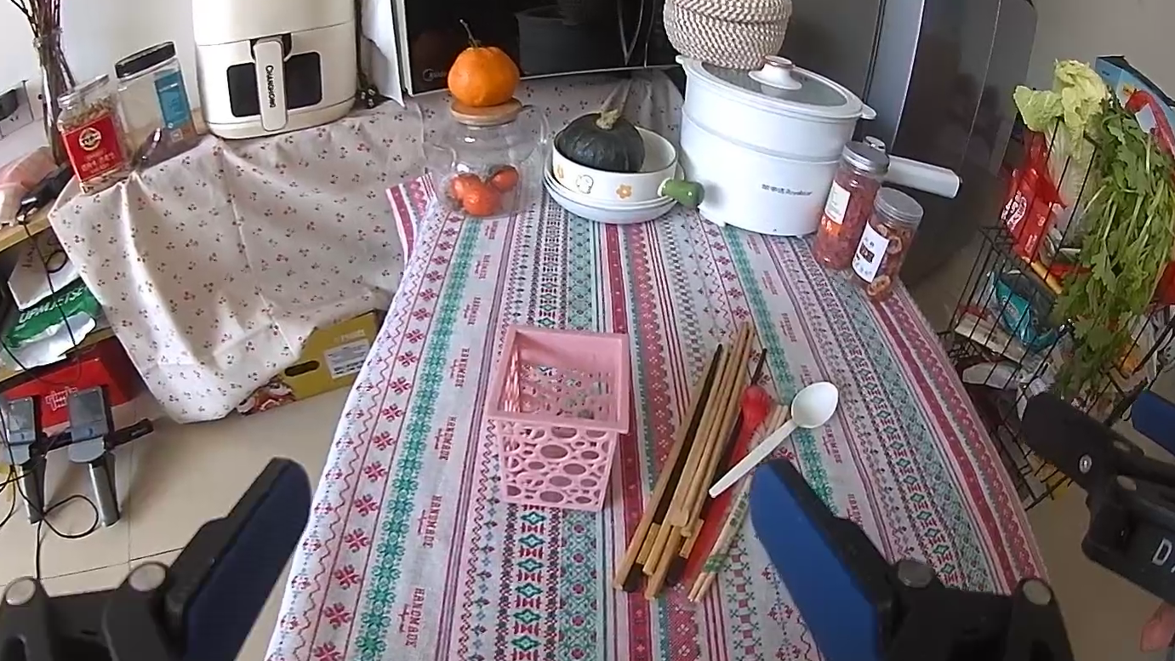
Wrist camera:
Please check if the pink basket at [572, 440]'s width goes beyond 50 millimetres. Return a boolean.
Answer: True
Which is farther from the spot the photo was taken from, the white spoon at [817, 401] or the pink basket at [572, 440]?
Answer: white spoon
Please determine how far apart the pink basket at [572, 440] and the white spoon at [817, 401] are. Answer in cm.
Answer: 24.2
